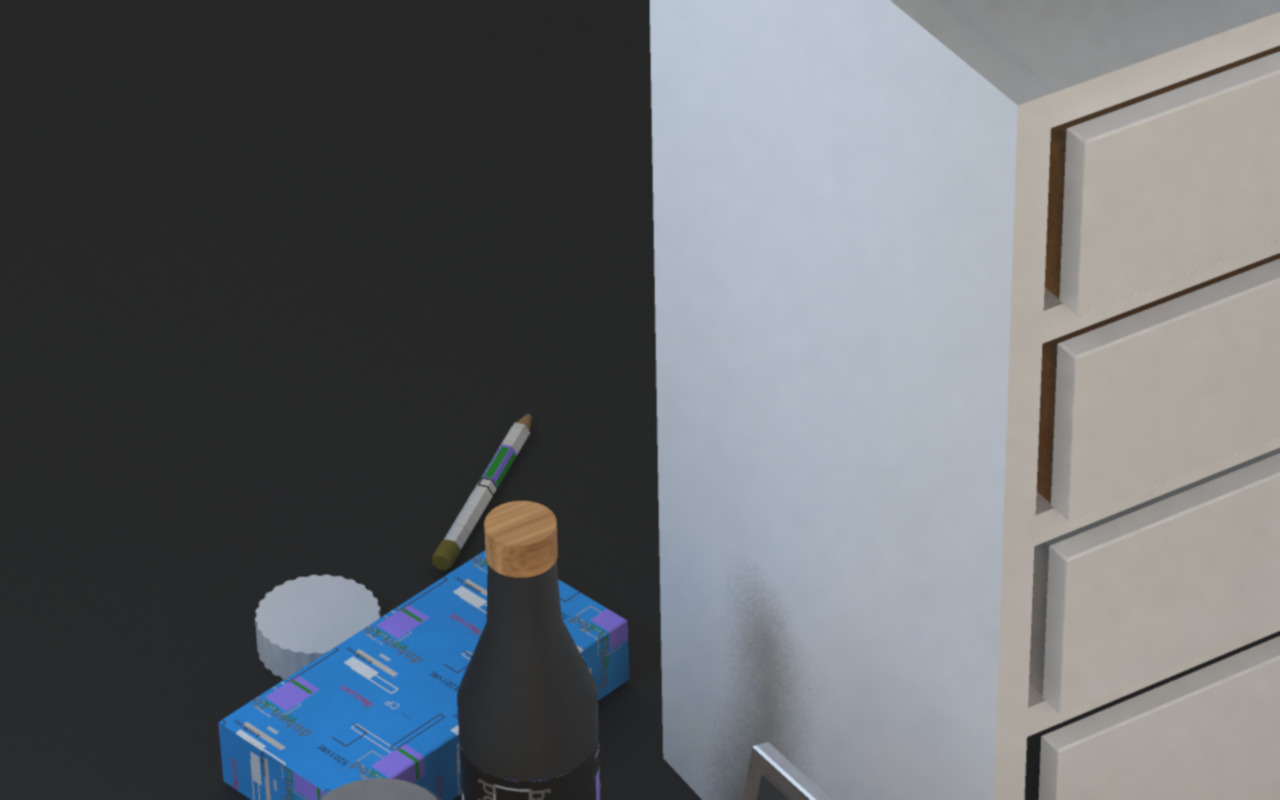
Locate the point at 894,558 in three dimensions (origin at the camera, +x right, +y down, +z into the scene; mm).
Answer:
(103, 64, 2035)

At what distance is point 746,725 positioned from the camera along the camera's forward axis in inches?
87.29

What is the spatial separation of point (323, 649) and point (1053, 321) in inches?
22.17

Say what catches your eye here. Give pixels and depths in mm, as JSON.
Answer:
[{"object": "bottle", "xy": [526, 675], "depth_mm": 2103}, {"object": "cap", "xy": [310, 620], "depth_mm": 2365}]

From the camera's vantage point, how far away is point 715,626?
2.211 metres

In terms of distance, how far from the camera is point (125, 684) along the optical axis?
2.360 meters

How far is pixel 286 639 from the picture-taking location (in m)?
2.354

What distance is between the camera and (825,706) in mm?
2139

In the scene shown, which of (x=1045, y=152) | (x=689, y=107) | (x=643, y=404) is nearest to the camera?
(x=1045, y=152)

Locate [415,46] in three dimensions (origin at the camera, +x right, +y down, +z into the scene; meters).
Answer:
(-0.126, -0.198, 2.800)

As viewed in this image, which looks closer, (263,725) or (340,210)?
(263,725)

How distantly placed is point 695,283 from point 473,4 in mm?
750

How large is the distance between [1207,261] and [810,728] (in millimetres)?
349

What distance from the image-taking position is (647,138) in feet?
8.930

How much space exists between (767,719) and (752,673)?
0.070 ft

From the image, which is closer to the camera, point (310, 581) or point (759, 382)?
point (759, 382)

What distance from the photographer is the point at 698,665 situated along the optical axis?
7.354 feet

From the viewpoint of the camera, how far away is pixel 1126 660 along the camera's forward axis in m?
2.007
